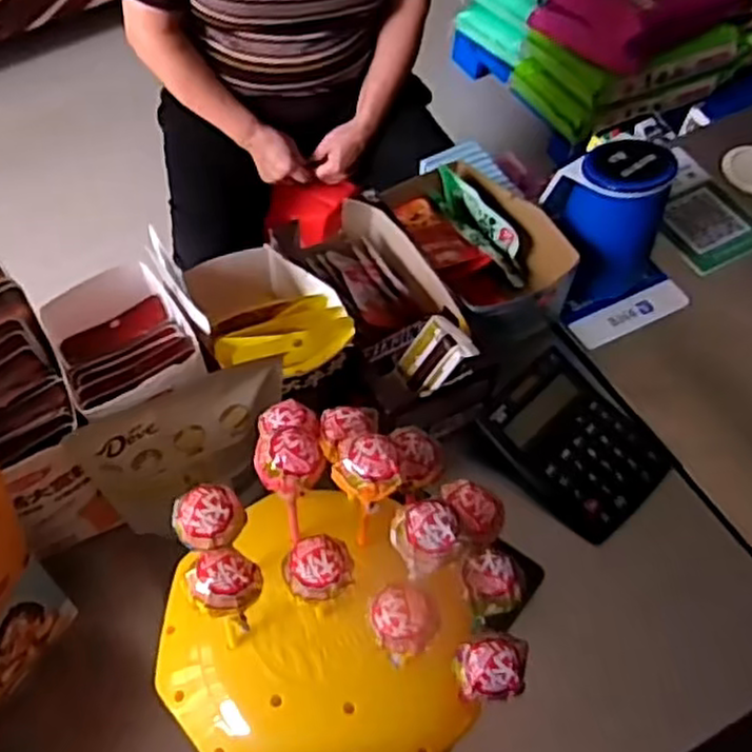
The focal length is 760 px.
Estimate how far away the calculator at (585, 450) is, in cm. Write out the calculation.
Opposite edges: (510, 380), (639, 509)
Physical size ≈ 15.3 cm
Size in pixels = sqrt((639 - 510)^2 + (509 - 380)^2) = 182 px
Distance = focal length * physical size / size in pixels = 760 * 15.3 / 182 = 63.9 cm
